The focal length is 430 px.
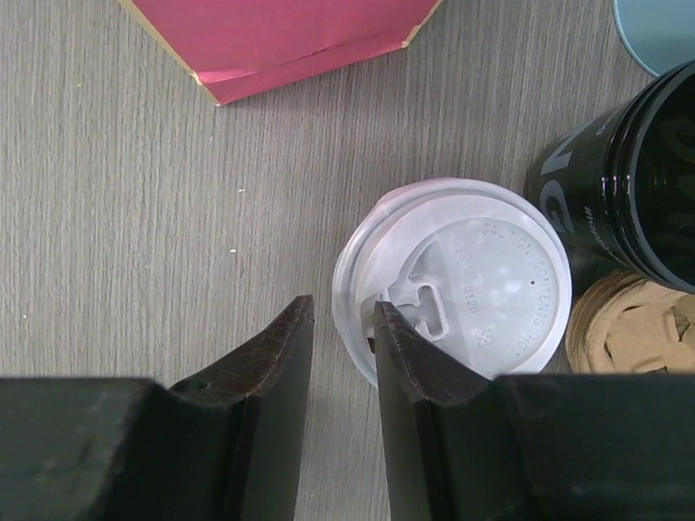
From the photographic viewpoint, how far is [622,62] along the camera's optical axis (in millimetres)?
245

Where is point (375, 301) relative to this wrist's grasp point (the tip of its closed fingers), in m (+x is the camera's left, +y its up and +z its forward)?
(-0.012, 0.003, 0.003)

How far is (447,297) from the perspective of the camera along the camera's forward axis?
15.4cm

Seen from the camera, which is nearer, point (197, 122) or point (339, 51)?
point (339, 51)

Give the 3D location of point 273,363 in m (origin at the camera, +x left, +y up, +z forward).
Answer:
(0.016, -0.021, 0.089)

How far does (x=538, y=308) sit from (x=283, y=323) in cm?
9.5

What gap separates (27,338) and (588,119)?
1.148ft

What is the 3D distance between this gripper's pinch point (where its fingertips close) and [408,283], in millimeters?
26

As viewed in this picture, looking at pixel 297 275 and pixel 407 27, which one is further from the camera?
pixel 297 275

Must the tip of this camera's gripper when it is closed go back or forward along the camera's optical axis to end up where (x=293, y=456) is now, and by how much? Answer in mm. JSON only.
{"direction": "back", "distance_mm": 48}

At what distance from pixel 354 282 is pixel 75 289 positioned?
0.180 metres

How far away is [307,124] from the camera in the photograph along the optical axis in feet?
0.781

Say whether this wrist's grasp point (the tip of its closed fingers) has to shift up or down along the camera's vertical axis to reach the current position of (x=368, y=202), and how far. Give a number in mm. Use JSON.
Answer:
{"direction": "up", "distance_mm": 51}

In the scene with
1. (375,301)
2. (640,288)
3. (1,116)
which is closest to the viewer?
(375,301)

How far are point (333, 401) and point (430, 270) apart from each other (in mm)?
140

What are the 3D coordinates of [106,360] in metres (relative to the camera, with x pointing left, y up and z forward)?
(0.142, -0.059, 0.247)

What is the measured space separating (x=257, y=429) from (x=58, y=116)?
0.245 metres

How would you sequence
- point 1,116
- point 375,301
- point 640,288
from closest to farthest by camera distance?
point 375,301 → point 640,288 → point 1,116

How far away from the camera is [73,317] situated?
0.797 feet

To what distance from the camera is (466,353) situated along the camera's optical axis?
0.158 m

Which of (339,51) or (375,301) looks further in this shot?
(339,51)

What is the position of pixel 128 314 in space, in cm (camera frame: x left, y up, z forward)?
(12.8, -3.1, 24.5)

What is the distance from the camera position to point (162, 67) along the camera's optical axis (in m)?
0.230

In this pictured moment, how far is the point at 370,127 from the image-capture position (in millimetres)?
240

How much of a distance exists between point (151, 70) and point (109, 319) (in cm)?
14.2

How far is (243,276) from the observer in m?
0.246

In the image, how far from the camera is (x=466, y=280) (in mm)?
152
